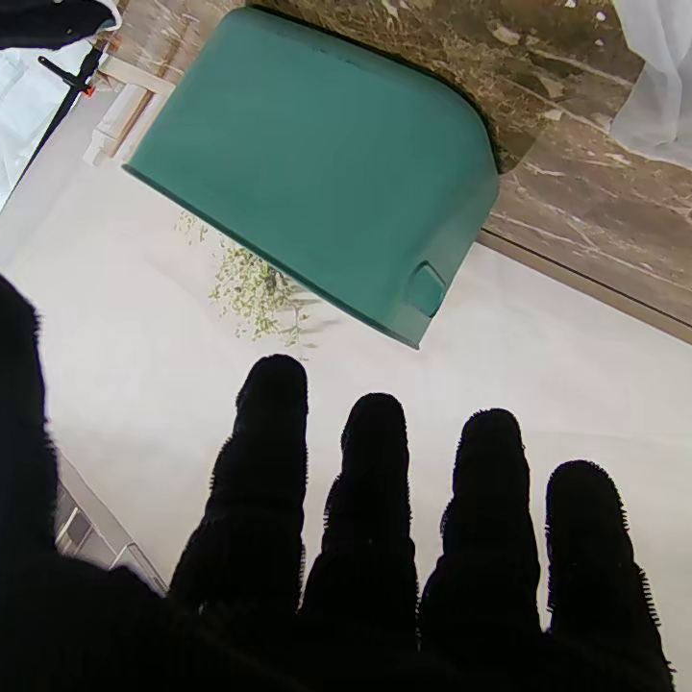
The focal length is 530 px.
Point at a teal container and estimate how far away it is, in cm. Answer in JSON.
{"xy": [316, 147], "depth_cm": 32.4}
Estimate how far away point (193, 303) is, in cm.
85.0
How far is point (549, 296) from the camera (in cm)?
60.8
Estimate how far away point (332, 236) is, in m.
0.31
